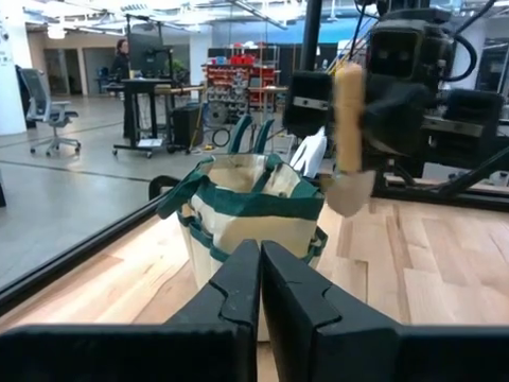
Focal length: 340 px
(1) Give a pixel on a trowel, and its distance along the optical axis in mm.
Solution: (x=349, y=133), 263 mm
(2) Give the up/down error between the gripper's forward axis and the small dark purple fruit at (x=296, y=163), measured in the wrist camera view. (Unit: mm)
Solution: There isn't a small dark purple fruit in this view.
